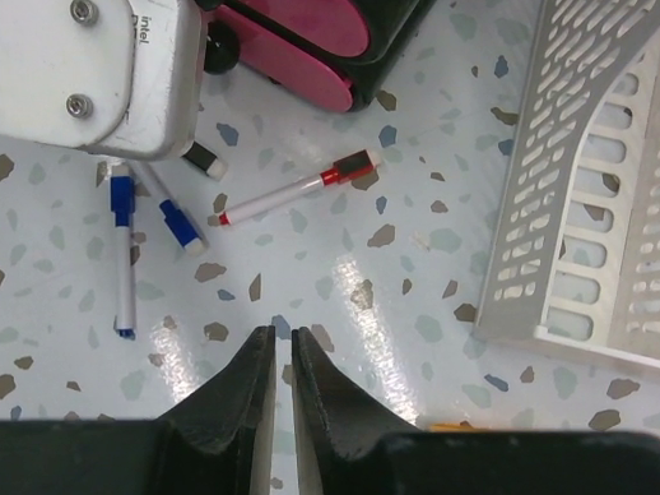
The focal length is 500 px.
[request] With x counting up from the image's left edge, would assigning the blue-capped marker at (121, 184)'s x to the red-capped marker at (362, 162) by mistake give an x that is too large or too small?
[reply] Too small.
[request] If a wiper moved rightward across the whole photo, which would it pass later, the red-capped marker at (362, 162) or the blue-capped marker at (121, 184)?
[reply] The red-capped marker.
